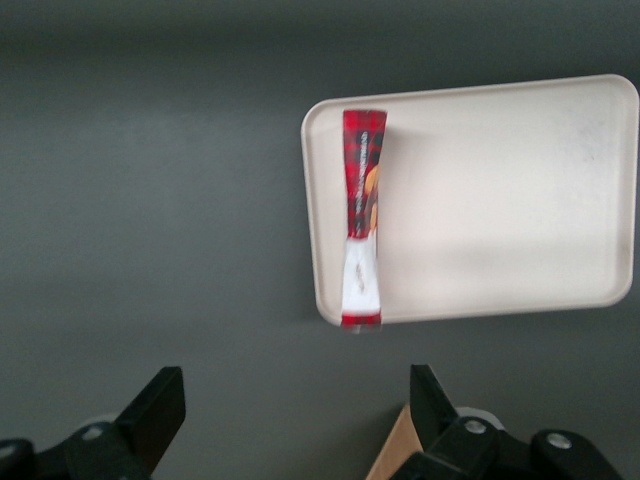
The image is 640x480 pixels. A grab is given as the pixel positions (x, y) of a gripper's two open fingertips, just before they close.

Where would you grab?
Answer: [[335, 220], [385, 221]]

